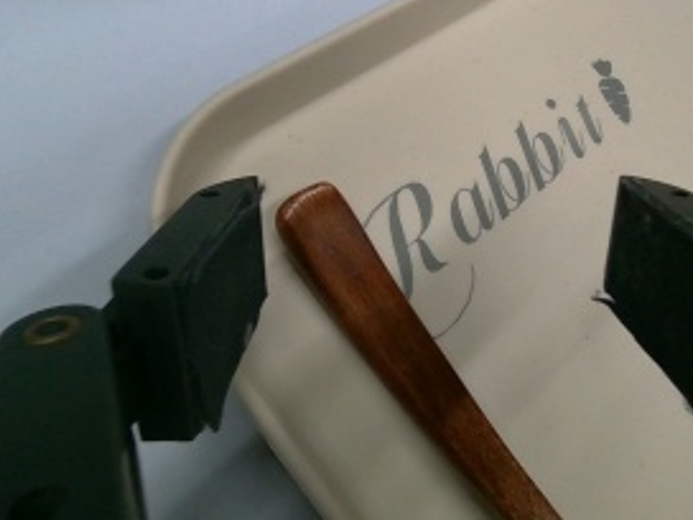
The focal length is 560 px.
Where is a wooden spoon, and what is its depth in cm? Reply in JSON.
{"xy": [342, 268], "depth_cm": 11.5}
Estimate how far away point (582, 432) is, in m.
0.121
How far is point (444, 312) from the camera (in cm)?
12.2
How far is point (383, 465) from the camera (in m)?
0.109
